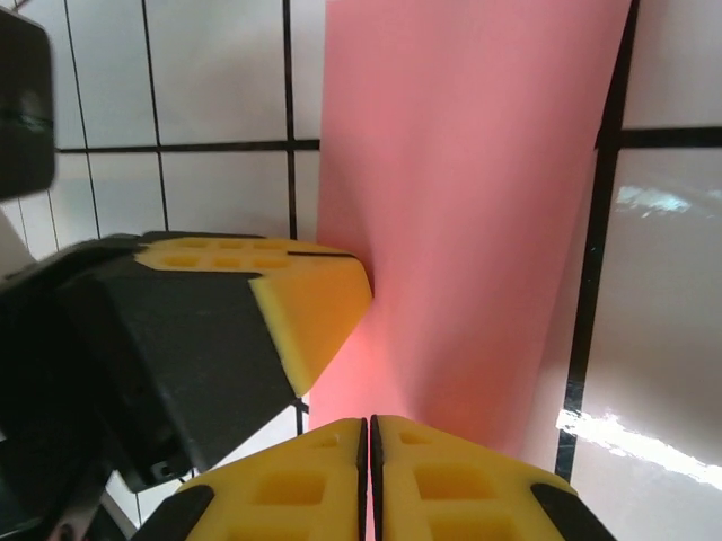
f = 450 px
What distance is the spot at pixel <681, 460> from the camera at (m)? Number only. 0.092
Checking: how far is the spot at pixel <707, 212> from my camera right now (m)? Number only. 0.082
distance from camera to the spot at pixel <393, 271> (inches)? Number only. 5.2
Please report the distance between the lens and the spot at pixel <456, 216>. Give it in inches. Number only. 4.5
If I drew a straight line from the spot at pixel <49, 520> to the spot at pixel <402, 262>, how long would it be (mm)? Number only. 103
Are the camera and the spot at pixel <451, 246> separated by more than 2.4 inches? yes
